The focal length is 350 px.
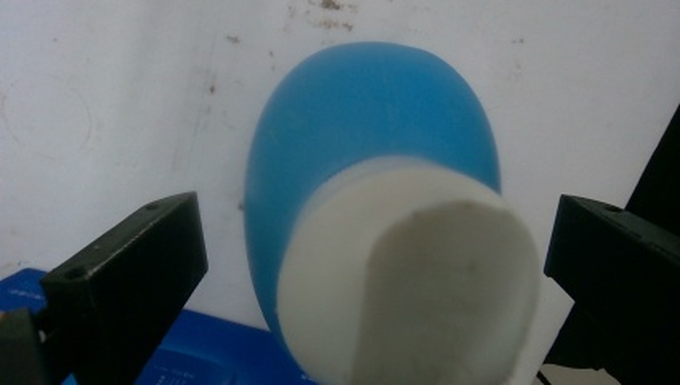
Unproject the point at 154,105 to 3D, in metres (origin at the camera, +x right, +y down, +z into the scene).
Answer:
(-0.113, -0.053, 0.211)

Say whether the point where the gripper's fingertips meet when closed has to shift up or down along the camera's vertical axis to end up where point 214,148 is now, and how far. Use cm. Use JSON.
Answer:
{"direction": "up", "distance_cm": 3.5}

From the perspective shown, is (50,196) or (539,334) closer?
(50,196)

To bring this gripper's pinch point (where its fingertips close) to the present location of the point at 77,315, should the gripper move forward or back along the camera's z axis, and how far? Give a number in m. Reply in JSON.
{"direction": "back", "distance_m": 0.055}

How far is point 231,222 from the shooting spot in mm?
231

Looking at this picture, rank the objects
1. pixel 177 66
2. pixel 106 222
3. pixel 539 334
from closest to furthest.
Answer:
pixel 177 66 → pixel 106 222 → pixel 539 334

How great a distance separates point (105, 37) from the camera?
0.657 ft

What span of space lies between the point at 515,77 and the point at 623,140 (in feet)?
0.294

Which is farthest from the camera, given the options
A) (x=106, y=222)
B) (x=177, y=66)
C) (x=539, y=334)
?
(x=539, y=334)

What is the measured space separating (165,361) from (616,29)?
0.338 meters

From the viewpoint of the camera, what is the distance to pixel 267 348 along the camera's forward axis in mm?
234

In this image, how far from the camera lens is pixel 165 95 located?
0.688 ft

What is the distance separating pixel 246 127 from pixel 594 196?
242 mm

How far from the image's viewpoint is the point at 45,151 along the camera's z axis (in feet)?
0.701

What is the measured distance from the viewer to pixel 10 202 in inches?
8.66

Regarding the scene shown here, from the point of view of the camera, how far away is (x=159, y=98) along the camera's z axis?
0.210 m

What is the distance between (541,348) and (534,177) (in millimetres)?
140

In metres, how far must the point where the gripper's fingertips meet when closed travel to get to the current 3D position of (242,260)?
0.151

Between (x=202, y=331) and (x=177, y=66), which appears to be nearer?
(x=177, y=66)

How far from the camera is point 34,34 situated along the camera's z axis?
198 mm

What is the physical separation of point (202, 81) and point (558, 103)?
226mm

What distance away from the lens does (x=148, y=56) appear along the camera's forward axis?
20.4cm

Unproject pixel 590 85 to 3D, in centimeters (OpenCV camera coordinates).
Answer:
(16.2, -6.9, 22.3)

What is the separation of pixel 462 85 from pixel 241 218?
16.6cm

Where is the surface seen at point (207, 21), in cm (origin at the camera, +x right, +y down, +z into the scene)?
(-7.7, -10.0, 20.1)

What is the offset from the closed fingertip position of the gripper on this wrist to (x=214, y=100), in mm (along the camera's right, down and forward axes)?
(-87, -64, 98)

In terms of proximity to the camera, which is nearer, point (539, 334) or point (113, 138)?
point (113, 138)
